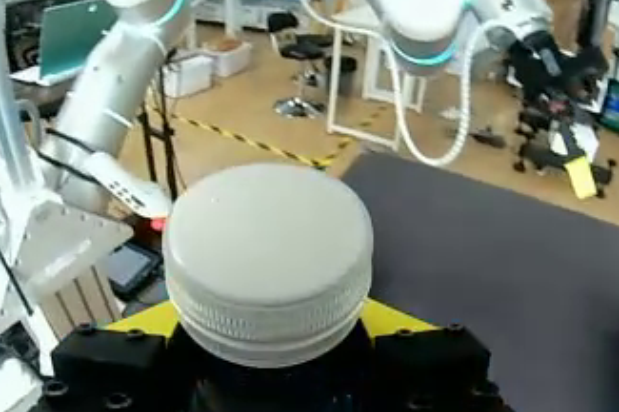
Measured across, the grey cap comes to 4.4 centimeters.
